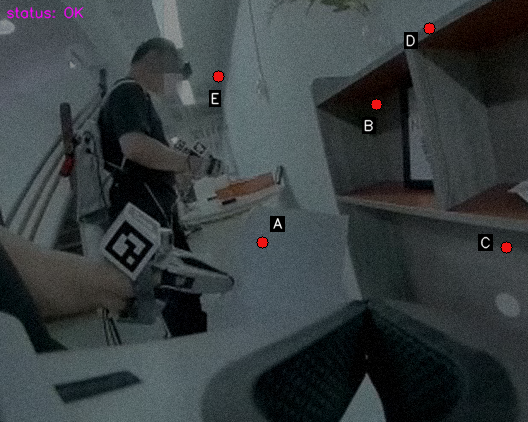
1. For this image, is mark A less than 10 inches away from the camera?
no
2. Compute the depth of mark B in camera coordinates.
19.7 inches
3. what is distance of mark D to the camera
7.3 inches
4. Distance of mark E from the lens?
149.8 inches
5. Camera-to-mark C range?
11.1 inches
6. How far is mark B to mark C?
15.6 inches
